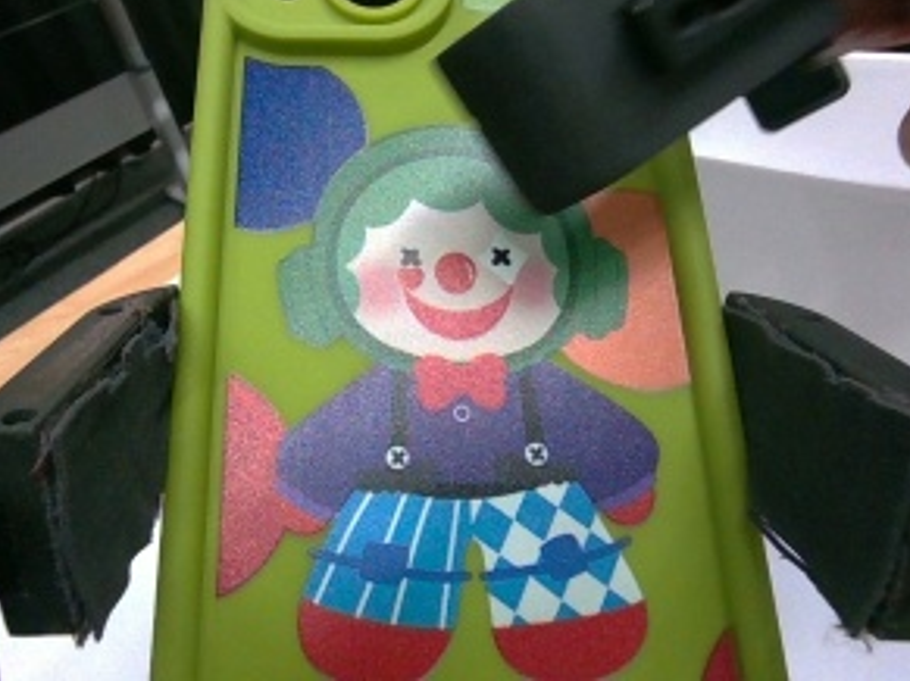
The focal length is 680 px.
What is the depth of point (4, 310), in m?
1.715
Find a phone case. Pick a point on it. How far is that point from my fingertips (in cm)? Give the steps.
Where the fingertips would meet: pixel (442, 352), depth: about 11.4 cm
Phone case: pixel (455, 504), depth: about 7.9 cm
Ahead = object depth - fingertip depth = 7.9 - 11.4 = -3.5 cm
Right of the fingertips: about -0.1 cm
Down from the fingertips: about 1.5 cm
Distance = sqrt(ahead^2 + right^2 + down^2) = sqrt((-3.5)^2 + (-0.1)^2 + 1.5^2) = 3.8 cm
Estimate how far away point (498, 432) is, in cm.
8.2
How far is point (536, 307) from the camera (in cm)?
8.7
